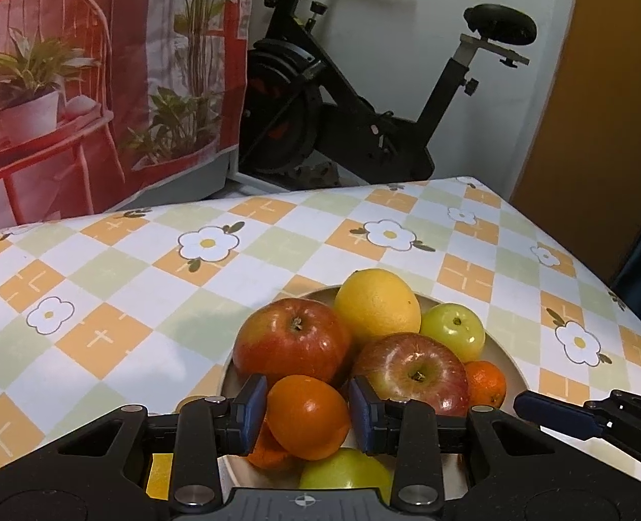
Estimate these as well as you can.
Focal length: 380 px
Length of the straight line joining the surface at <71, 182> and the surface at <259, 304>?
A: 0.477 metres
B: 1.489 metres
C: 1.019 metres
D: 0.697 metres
D
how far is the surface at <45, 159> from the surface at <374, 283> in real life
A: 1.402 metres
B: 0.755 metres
B
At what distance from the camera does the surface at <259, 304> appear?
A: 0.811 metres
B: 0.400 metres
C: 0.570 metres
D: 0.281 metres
D
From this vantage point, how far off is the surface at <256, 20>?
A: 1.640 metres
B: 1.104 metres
B
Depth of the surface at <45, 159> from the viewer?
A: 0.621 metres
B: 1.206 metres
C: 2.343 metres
A
